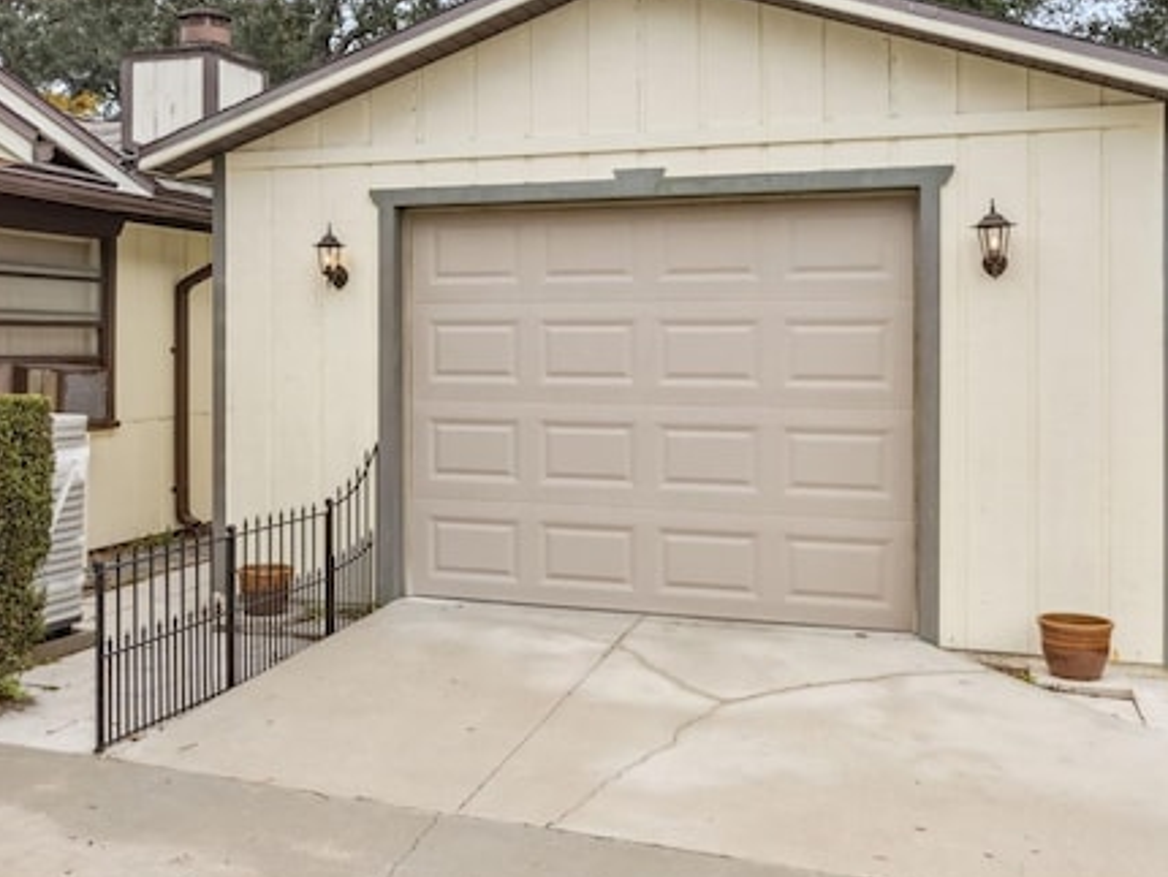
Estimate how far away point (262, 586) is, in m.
6.637
